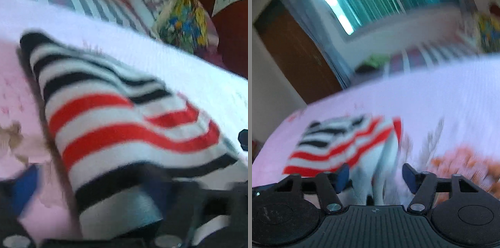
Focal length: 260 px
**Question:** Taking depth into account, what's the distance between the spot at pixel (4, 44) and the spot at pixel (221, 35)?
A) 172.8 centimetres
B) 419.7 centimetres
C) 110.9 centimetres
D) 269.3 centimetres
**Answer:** A

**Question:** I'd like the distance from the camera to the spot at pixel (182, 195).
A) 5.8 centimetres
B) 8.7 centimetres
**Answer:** B

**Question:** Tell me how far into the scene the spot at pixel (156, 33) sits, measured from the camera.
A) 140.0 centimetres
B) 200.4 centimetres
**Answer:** A

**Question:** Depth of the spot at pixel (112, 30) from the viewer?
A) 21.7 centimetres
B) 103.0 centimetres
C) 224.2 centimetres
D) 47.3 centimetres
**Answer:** D

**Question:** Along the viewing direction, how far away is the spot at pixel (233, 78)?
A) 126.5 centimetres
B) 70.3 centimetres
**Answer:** B

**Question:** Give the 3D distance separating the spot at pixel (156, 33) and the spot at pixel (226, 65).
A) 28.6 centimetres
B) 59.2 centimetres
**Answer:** B

